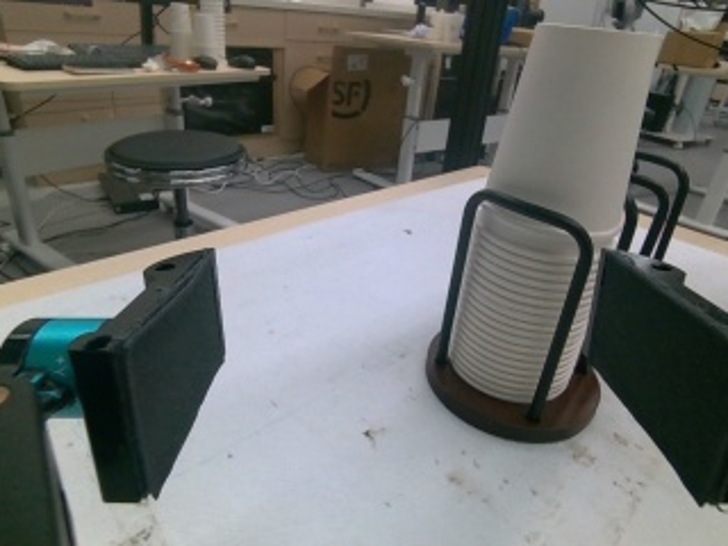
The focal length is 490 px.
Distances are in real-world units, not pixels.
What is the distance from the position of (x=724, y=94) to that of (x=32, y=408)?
5.42m

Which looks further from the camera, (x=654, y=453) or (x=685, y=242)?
(x=685, y=242)

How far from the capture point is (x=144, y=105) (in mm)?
1846

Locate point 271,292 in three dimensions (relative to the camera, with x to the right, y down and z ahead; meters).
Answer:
(-0.073, 0.015, 0.392)

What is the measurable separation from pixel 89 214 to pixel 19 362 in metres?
2.16

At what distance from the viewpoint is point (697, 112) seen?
12.951ft

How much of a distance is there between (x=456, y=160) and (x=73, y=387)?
1513 millimetres

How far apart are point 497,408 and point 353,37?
234.1 centimetres

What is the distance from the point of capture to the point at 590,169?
23.0cm

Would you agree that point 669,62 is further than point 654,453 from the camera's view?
Yes

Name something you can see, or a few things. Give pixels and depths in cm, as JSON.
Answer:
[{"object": "cups", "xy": [549, 228], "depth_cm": 24.0}]

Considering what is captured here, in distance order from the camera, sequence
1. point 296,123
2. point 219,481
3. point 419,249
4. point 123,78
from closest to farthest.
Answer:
point 219,481 < point 419,249 < point 123,78 < point 296,123

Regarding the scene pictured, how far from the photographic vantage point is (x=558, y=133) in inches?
8.93

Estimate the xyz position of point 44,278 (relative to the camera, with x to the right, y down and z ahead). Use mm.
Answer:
(-261, 5, 397)

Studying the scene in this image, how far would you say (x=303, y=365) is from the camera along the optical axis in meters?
0.32

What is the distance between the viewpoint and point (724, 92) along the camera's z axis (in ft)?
13.75

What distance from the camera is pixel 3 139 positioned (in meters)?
1.43

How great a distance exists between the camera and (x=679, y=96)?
3.98 m
